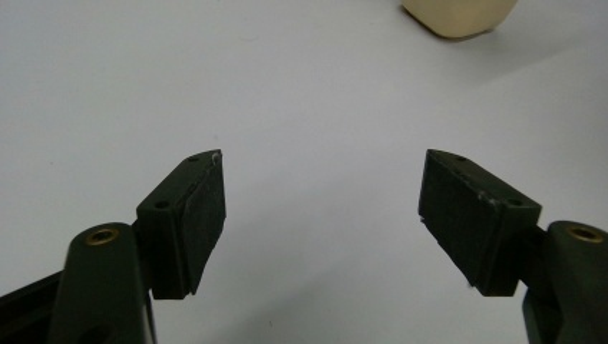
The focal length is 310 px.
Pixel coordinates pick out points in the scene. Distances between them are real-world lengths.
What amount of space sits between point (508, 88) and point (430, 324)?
21.1 centimetres

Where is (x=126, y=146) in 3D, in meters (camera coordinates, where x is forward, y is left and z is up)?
(0.181, 0.104, 0.015)

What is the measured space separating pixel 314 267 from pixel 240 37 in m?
0.197

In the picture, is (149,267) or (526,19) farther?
(526,19)

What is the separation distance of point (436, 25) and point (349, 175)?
187 millimetres

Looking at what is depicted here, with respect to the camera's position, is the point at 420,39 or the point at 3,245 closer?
the point at 3,245

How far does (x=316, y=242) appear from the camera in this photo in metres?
0.159

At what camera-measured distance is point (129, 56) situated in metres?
0.228

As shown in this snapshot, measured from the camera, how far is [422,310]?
0.145 metres

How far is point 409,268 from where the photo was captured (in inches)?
6.17

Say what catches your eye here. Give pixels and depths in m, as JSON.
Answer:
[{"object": "cup", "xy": [461, 16], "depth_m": 0.261}]

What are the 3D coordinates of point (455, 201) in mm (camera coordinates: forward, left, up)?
(87, -42, -8)

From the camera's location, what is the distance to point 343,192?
17.9cm

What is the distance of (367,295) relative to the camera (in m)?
0.147

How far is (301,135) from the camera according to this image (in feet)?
0.659

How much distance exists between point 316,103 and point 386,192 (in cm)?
8.1

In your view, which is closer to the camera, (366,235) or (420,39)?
(366,235)

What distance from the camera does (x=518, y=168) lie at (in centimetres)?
20.4
